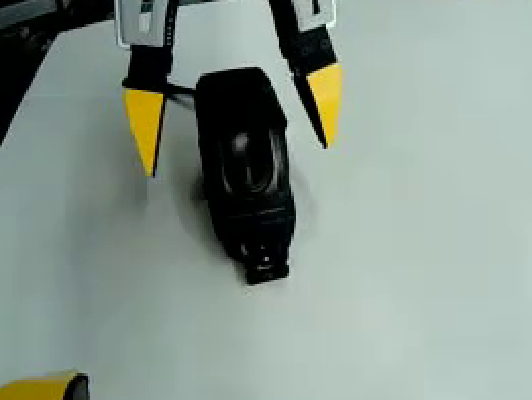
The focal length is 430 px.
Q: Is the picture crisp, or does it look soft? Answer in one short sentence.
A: The picture looks somewhat soft and lacks fine detail.
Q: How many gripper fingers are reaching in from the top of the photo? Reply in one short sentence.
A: Two gripper fingers reach in from the top.
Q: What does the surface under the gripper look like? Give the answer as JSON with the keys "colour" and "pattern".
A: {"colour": "white", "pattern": "plain"}
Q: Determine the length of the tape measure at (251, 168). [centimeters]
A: Approx. 11.3 centimeters.
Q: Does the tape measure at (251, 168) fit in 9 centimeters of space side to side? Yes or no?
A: Yes.
